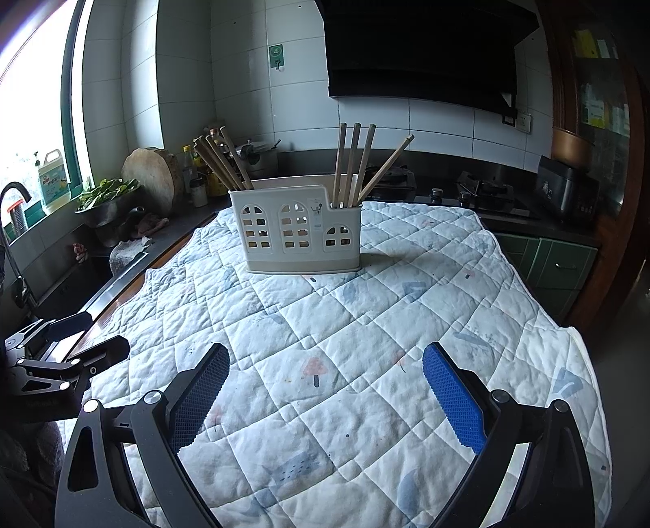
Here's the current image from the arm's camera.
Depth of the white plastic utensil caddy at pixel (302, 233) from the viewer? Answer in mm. 366
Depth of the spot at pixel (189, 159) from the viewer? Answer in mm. 864
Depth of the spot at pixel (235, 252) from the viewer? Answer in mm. 480
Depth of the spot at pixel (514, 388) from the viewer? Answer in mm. 194
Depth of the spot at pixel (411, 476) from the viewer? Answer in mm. 147
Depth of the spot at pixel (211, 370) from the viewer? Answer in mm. 84
